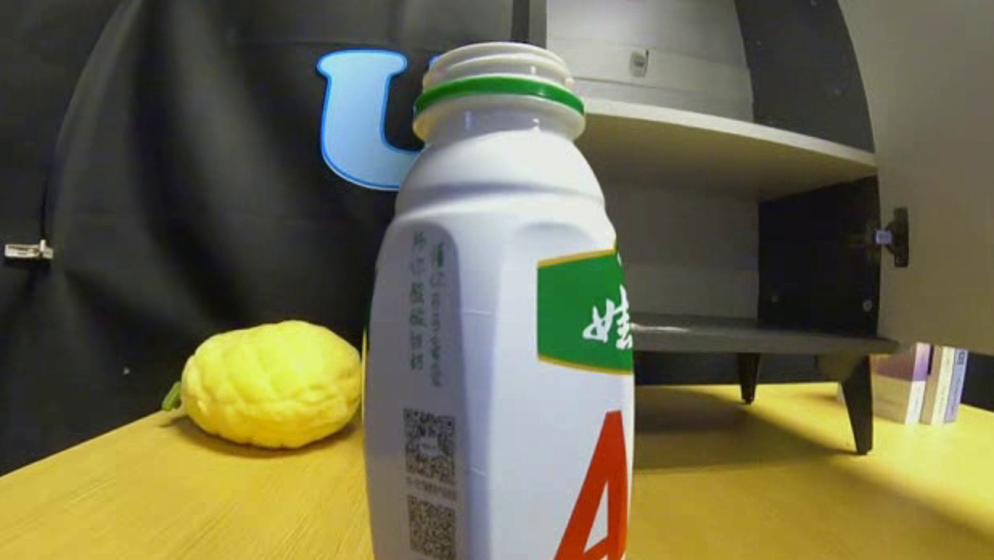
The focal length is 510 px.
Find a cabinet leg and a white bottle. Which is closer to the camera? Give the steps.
Cabinet leg: at (859, 398), depth ≈ 41.3 cm
White bottle: at (502, 399), depth ≈ 8.9 cm
Comparison: 8.9 < 41.3
Closer to the camera: white bottle
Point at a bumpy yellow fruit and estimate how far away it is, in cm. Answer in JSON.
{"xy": [272, 383], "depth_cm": 40.8}
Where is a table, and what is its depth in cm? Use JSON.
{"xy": [116, 544], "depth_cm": 22.7}
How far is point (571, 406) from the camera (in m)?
0.092
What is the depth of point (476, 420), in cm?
8.9
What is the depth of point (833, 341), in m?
0.383
